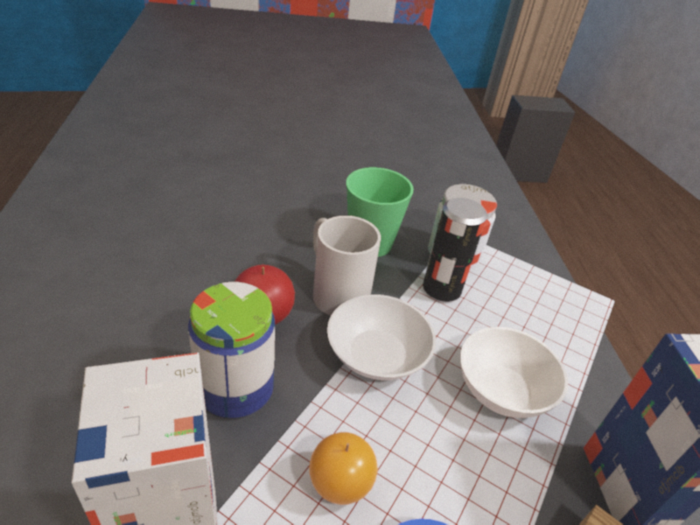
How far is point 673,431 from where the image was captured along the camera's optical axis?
432 millimetres

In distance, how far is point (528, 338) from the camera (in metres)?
0.62

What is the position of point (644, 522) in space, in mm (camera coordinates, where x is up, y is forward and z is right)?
(-223, 461, 253)

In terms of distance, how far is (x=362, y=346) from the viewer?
62.6 cm

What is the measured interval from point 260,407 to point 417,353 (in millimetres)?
187

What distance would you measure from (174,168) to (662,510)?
78.7cm

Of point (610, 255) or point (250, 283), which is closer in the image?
point (250, 283)

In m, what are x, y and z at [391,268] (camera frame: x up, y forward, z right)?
(-0.008, 0.748, 0.058)

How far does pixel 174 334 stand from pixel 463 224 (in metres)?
0.35

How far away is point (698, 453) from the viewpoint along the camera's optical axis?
15.92 inches

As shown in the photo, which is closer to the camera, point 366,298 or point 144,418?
point 144,418

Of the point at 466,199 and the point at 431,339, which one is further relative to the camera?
the point at 466,199

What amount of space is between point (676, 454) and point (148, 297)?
56.7cm

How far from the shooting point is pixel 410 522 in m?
0.46

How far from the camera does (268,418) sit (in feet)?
1.80

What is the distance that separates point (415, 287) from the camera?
2.362 feet

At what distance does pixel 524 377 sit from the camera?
0.61 metres
